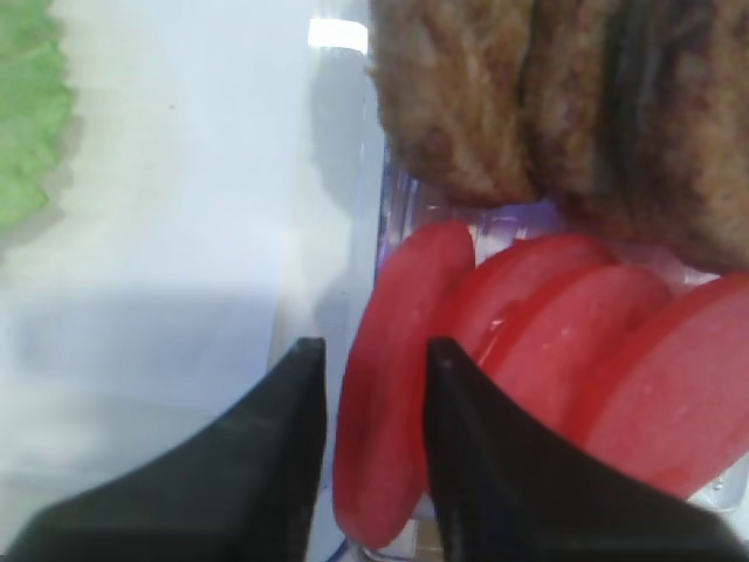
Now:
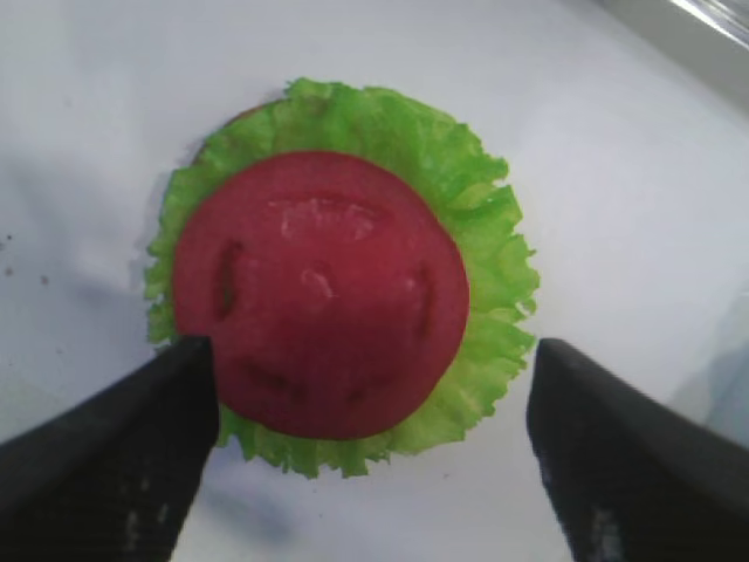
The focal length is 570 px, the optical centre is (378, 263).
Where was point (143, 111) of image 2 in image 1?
out of view
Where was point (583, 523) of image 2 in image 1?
on the gripper
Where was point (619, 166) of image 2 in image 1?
out of view
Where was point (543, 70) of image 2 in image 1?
out of view
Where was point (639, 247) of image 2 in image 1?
out of view
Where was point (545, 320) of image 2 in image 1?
[134, 52]
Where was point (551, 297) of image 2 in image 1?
[127, 25]
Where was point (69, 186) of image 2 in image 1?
out of view
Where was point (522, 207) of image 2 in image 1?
out of view
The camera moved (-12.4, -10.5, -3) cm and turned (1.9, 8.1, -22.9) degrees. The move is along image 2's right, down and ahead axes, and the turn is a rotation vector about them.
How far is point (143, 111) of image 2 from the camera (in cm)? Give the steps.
Match in image 1: out of view, so can't triangulate
Depth ≈ 17.7 cm
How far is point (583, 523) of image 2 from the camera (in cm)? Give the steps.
Match in image 1: it moves with the camera, so can't triangulate
Depth ≈ 9.7 cm
